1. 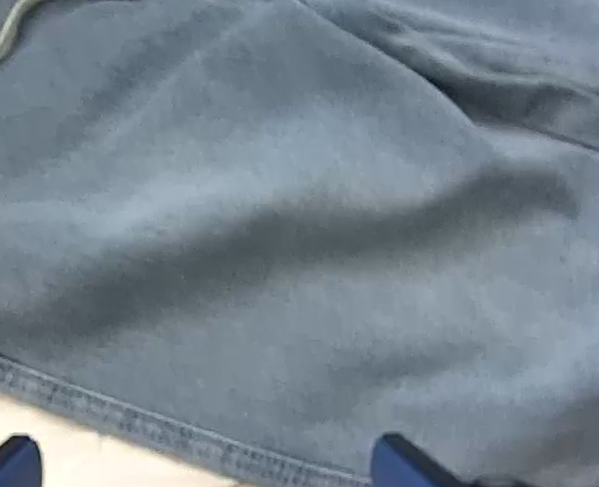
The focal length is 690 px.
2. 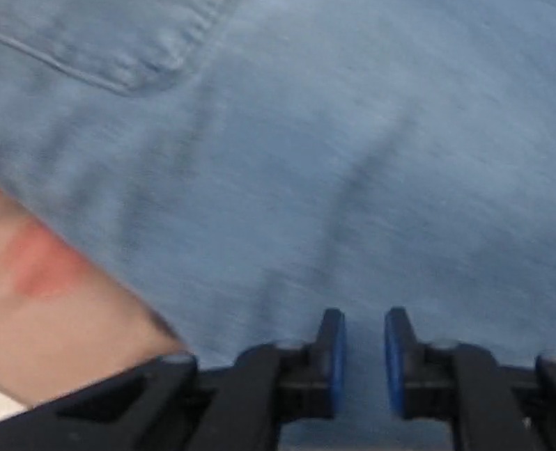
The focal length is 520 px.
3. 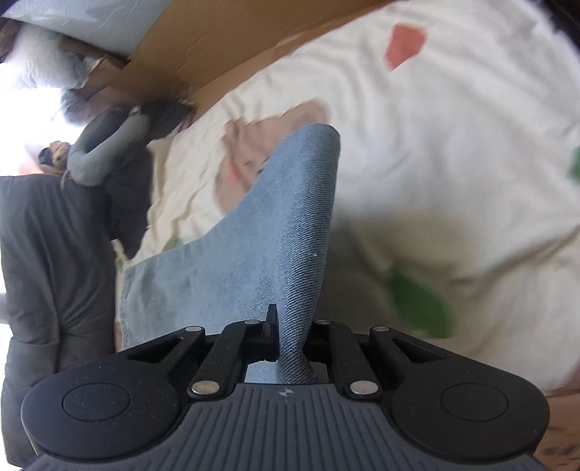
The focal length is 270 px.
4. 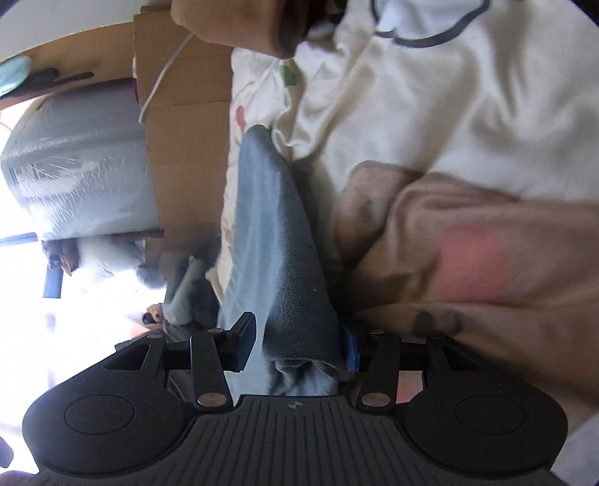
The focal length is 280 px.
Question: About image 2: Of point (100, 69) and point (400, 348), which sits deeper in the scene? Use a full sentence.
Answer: Between point (100, 69) and point (400, 348), the more distant from the lens is point (100, 69).

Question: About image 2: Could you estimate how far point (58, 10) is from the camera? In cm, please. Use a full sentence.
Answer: Point (58, 10) is at a depth of 19.3 cm.

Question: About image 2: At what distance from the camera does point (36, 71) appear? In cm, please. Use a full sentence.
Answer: From where the picture was taken, point (36, 71) is about 18.8 cm away.

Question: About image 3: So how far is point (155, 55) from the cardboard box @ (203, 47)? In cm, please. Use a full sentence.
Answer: Between point (155, 55) and the cardboard box @ (203, 47), the distance is 13.5 cm.

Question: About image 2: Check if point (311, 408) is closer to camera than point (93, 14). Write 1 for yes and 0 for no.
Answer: 1

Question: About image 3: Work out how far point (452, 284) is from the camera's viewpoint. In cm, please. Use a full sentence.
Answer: From the lens, point (452, 284) is about 19.0 cm away.

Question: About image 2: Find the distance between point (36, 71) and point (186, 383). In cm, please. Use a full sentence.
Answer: The distance from point (36, 71) to point (186, 383) is 15.5 cm.

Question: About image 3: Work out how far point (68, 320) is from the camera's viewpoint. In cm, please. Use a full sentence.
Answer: Point (68, 320) appears at a camera distance of 58.0 cm.

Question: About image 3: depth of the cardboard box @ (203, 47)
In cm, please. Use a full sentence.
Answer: The distance between the lens and the cardboard box @ (203, 47) is 45.7 cm.

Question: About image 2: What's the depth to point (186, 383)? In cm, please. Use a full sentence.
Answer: Point (186, 383) lies at roughly 9.2 cm from the camera.

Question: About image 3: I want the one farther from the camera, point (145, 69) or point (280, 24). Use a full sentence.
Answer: Of point (145, 69) and point (280, 24), the one with the larger depth is point (145, 69).

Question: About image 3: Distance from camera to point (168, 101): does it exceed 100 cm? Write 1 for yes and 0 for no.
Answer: 0

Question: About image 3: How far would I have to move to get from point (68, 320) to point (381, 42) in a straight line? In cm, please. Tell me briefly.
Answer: Straight-line distance, point (68, 320) to point (381, 42): 95.5 cm.

